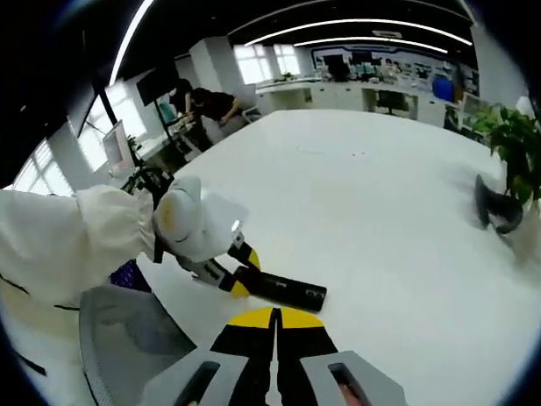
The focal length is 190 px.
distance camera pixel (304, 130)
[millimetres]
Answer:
734
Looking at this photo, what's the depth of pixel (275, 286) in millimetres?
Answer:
252
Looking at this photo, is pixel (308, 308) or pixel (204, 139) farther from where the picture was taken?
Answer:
pixel (204, 139)
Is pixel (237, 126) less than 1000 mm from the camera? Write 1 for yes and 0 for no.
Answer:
0
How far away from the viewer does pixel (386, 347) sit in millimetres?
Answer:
146
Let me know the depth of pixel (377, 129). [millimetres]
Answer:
623
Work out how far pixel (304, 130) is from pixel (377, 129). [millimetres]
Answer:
310
